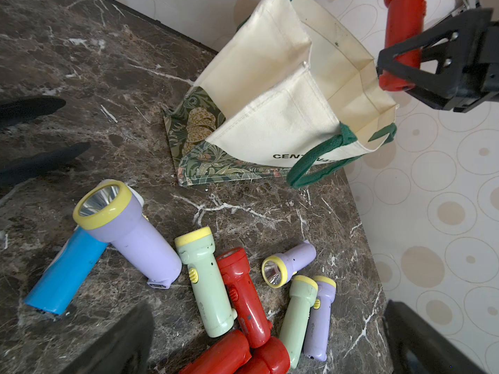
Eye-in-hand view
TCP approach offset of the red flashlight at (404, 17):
22.5cm
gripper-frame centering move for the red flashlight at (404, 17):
right by 14.0cm and up by 12.1cm
